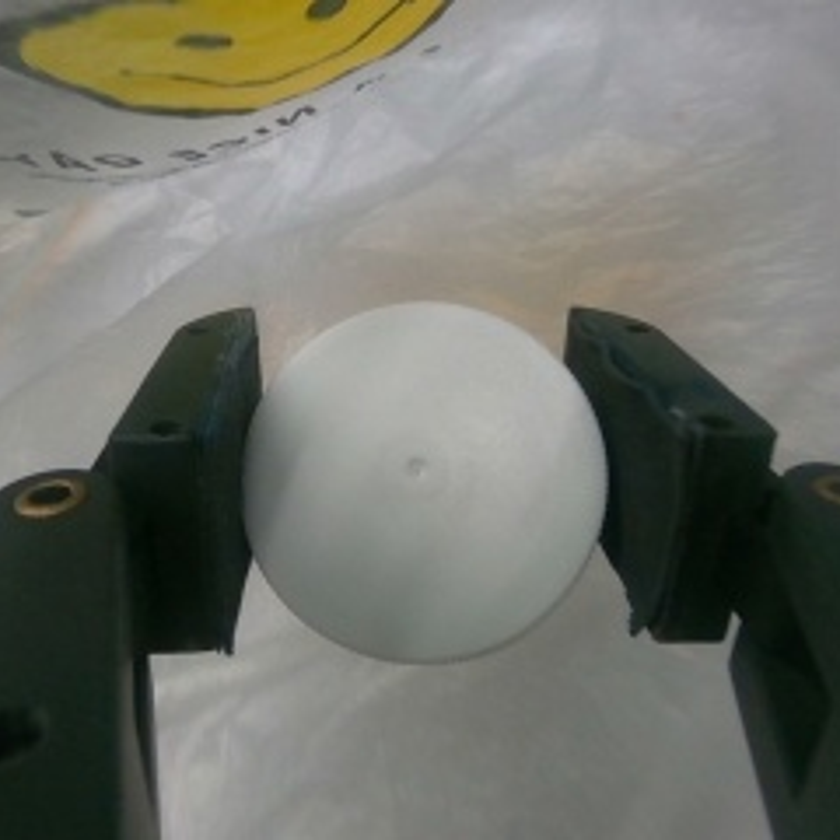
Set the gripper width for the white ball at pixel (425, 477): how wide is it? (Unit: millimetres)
45

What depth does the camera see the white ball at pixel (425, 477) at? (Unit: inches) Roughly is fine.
4

